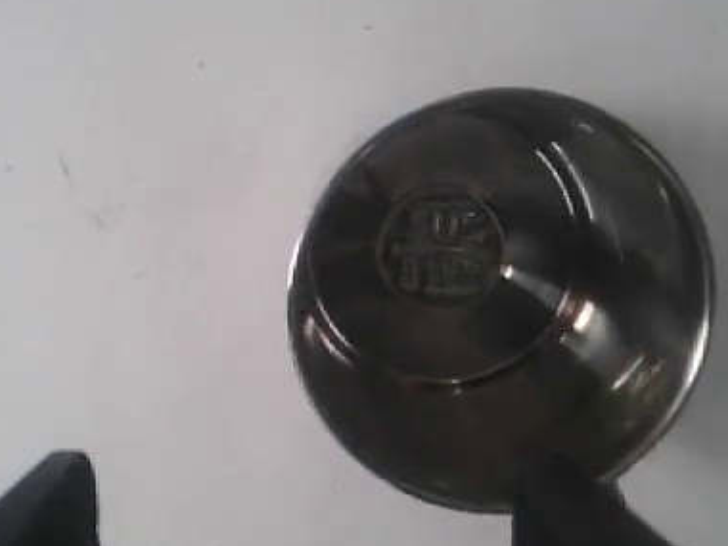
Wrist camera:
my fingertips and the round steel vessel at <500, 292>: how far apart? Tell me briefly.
Roughly 145 mm.
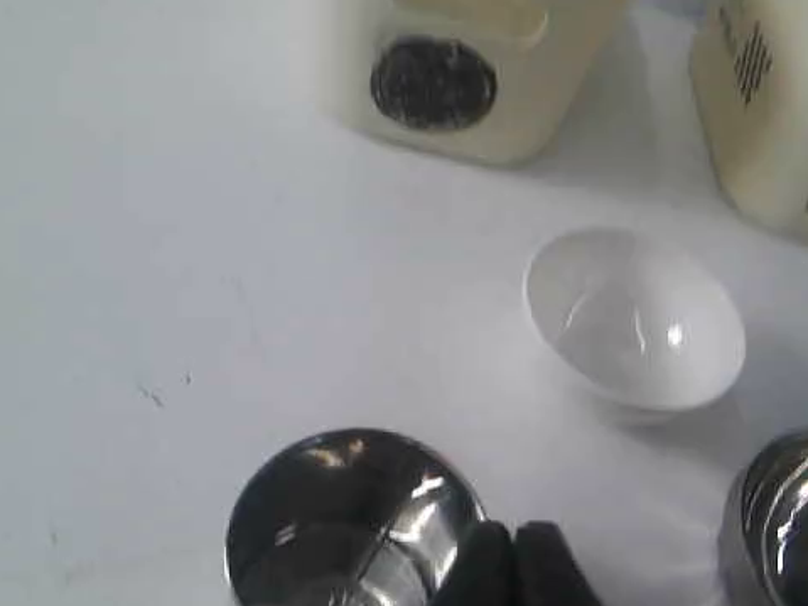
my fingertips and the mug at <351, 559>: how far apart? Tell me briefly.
Roughly 214 mm.
